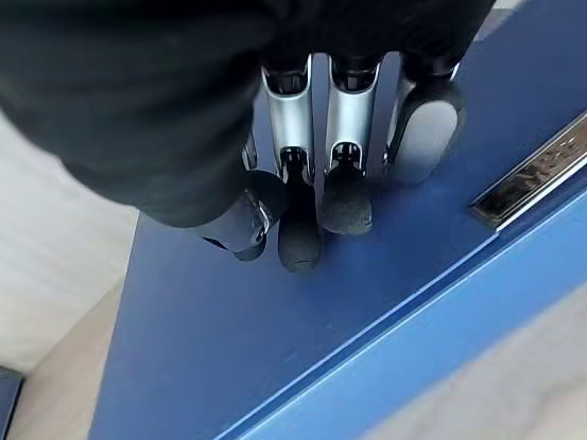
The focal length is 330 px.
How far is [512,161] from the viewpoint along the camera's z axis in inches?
3.76

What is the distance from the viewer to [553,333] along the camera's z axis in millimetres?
138

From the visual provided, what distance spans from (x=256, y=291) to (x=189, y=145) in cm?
8.2

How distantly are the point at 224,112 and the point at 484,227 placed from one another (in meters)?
0.070

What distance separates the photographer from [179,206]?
0.240 ft

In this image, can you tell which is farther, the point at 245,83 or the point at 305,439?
the point at 305,439

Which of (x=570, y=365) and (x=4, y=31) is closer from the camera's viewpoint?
(x=4, y=31)

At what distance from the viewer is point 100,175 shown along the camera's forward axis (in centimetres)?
6.2

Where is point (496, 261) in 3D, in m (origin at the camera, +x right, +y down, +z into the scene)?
(0.051, 0.011, 0.087)

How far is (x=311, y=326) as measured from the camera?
0.356ft

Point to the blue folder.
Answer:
(275, 357)

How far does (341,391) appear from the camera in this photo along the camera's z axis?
0.106 meters

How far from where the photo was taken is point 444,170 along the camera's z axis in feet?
0.343

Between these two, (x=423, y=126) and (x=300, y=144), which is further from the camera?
(x=300, y=144)

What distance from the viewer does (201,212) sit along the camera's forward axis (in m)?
0.079

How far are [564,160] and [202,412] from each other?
132 mm

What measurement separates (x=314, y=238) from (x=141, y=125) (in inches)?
2.38

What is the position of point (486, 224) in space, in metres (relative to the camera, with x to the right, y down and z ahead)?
(0.049, 0.001, 0.088)
